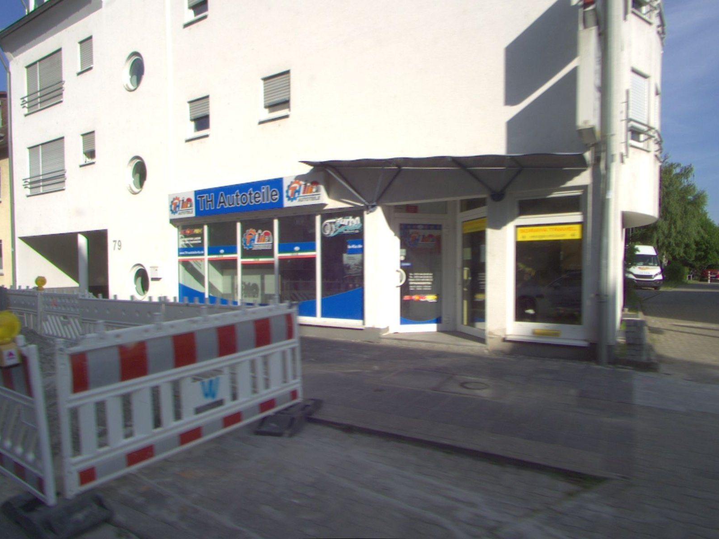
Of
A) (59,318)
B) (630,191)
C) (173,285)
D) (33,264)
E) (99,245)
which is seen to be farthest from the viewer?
(99,245)

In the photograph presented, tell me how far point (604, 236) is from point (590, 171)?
0.94 metres

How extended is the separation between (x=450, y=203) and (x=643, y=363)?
4.27 meters

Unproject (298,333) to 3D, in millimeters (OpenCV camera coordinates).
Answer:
(-607, 616, 4367)

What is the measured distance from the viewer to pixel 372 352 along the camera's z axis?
7295 mm

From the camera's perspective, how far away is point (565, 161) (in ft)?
20.4

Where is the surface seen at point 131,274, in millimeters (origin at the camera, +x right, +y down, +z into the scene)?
(-6440, 130, 12357)

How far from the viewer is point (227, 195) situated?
32.9 feet

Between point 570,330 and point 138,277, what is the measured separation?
11.2m

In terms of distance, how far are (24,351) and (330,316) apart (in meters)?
6.48

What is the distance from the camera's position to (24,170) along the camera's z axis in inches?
612

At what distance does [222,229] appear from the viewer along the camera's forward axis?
1281 centimetres

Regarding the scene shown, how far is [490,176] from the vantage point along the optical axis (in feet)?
23.6

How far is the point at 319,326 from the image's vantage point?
29.4 ft

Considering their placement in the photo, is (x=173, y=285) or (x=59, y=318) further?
(x=173, y=285)

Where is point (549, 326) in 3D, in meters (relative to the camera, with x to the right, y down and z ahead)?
(2.93, 0.85, 6.83)

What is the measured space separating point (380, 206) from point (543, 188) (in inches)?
110

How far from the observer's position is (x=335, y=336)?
878cm

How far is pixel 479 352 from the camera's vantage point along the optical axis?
7259 millimetres

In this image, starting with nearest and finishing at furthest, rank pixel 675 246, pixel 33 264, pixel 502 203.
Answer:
pixel 502 203 < pixel 33 264 < pixel 675 246

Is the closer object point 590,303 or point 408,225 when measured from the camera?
point 590,303

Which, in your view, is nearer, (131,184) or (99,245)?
(131,184)

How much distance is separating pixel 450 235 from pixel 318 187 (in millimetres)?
2799
